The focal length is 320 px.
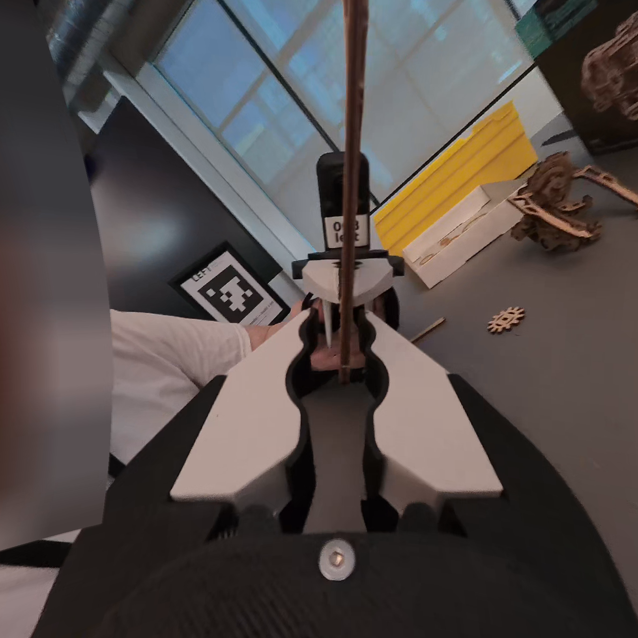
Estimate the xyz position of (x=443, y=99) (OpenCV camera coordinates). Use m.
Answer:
(1.008, -1.741, 2.588)

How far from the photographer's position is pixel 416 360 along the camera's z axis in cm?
9.8

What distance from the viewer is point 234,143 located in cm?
296.4

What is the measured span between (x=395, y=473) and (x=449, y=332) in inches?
10.37

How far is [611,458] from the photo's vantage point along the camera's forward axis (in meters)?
0.12

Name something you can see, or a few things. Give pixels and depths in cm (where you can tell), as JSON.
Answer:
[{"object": "small wooden gear", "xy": [506, 320], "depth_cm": 25.0}, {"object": "white box", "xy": [456, 230]}, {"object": "partly built wooden model", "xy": [554, 213]}, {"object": "sheet", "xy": [351, 123], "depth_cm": 9.9}, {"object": "thin stick", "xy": [434, 326], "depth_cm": 33.0}]

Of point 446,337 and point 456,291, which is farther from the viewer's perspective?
point 456,291

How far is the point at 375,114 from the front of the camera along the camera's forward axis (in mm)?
2706

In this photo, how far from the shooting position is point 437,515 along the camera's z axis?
2.37 inches

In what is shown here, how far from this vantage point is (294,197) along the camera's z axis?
118.87 inches

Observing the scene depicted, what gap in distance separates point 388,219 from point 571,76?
0.962 ft

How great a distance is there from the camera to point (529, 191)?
274 millimetres

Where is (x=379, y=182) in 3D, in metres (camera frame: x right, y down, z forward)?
(0.549, -1.192, 2.857)

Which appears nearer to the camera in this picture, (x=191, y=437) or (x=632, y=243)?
(x=191, y=437)

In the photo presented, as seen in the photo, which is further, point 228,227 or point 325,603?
point 228,227

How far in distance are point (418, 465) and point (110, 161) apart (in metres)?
1.92

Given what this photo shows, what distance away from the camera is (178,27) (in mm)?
2732

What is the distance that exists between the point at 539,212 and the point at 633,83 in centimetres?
15.6
